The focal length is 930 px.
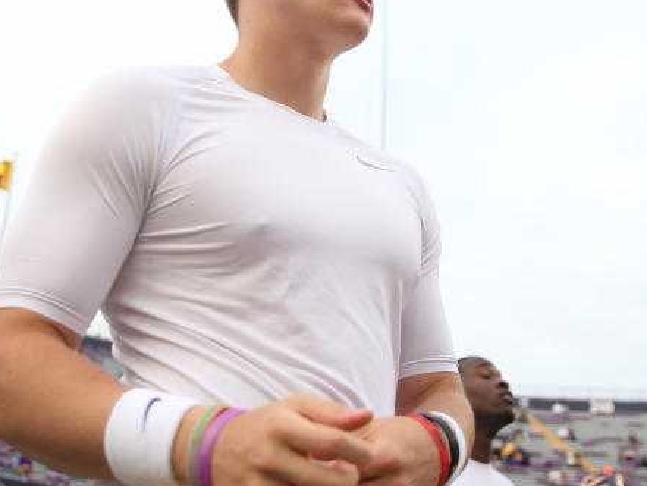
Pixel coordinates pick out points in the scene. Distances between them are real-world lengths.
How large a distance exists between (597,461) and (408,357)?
1468 inches

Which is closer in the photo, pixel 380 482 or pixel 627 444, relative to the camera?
pixel 380 482

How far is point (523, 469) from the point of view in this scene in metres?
34.2

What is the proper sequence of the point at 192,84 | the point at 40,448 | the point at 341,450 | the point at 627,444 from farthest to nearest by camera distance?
the point at 627,444
the point at 192,84
the point at 40,448
the point at 341,450

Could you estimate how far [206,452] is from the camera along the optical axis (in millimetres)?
1124

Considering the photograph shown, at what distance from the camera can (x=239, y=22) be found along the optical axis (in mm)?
1806

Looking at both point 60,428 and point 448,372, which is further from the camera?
point 448,372

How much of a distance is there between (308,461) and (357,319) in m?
0.45

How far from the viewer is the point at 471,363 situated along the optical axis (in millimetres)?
4216

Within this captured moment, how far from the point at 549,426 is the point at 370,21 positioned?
131 feet

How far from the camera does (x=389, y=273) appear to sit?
1.54m

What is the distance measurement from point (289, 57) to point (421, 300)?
1.69ft

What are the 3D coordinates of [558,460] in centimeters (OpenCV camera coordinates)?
(934, 865, 3624)

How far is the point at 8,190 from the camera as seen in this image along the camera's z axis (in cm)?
2903

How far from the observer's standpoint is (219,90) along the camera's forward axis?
157 cm

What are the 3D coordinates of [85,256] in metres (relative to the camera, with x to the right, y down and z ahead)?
(-0.34, 0.02, 1.38)

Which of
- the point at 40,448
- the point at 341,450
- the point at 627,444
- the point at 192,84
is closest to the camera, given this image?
the point at 341,450

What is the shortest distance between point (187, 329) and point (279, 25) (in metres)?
0.60

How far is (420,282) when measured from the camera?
180 centimetres

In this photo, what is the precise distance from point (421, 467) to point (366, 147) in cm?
72

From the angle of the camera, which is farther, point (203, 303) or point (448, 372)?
point (448, 372)

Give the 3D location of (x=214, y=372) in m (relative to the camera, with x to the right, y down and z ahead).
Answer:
(-0.15, 0.19, 1.37)

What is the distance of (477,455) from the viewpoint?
4209 millimetres
